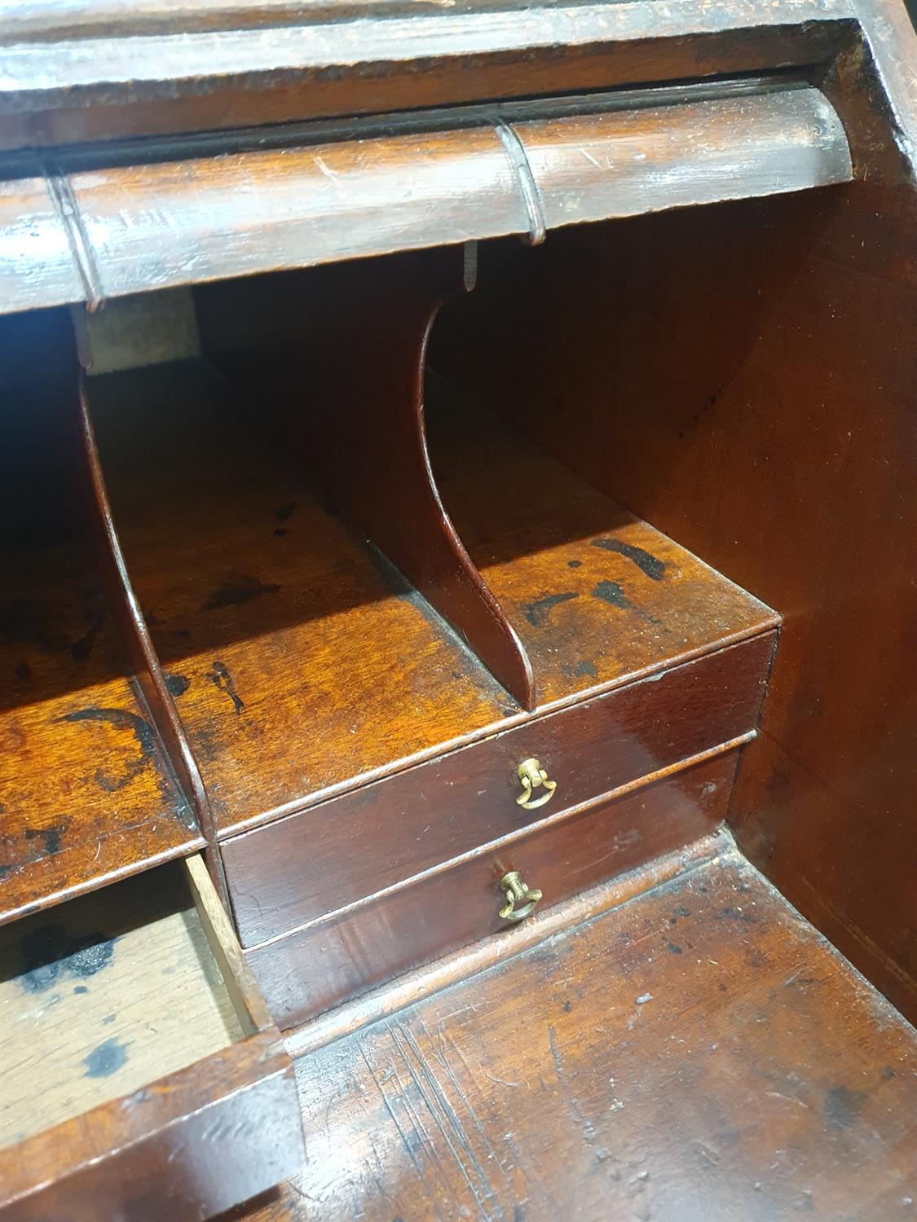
- the vertical wooden divider @ column 142, row 640 or the curved wooden divider @ column 374, row 419 nearer to camera
- the vertical wooden divider
